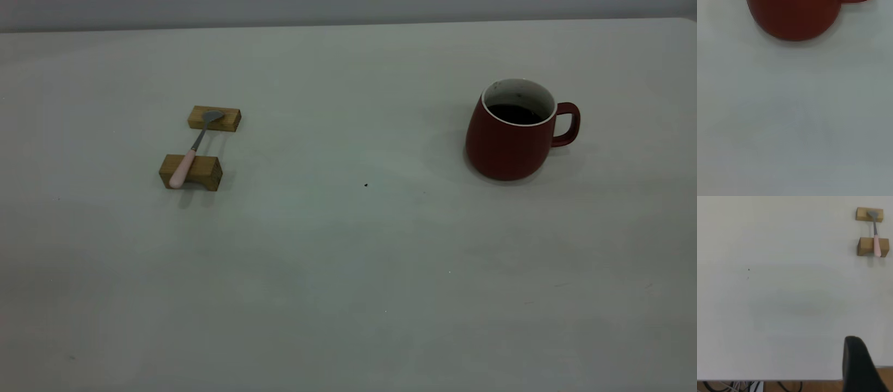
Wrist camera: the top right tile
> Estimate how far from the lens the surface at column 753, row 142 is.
20.8 inches
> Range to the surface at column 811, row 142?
20.6 inches
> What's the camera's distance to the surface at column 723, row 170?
20.4 inches
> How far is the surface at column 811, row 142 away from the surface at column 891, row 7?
6.8 inches
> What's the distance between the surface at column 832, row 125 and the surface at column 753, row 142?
3.0 inches
